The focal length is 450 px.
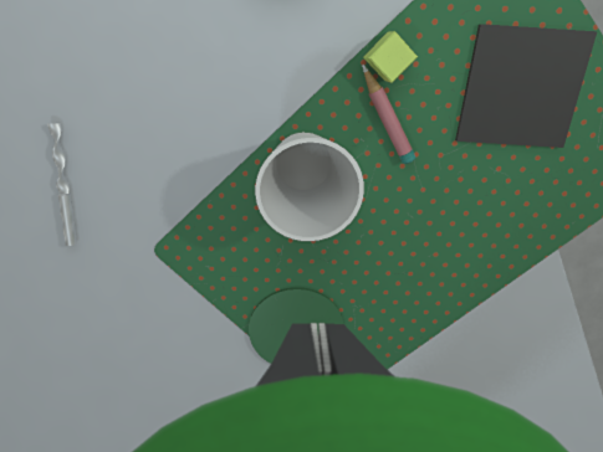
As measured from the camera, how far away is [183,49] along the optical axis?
34.4cm

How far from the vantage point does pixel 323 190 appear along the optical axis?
0.37 m

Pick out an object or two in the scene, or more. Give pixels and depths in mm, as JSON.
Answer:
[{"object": "block", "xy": [391, 56], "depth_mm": 328}, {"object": "coaster", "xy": [285, 312], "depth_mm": 432}, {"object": "tile", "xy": [524, 85], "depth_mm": 362}, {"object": "marker", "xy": [389, 118], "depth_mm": 359}, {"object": "cup", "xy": [308, 188], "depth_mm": 386}]

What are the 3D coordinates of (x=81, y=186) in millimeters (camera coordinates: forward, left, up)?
(381, 193, 35)

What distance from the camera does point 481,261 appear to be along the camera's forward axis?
1.396 ft

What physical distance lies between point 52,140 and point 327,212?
0.24 meters

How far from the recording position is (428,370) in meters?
0.47

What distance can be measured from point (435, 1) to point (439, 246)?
206mm

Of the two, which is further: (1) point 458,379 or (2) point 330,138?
(1) point 458,379

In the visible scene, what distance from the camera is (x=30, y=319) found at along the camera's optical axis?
16.92 inches

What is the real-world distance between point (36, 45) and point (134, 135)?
9.9 centimetres

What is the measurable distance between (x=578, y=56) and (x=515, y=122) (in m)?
0.06

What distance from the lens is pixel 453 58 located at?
35.6 centimetres

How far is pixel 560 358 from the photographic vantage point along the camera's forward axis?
47.4 centimetres

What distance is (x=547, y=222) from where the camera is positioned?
1.357 feet

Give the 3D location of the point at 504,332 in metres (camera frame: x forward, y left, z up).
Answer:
(0.459, -0.202, -0.105)
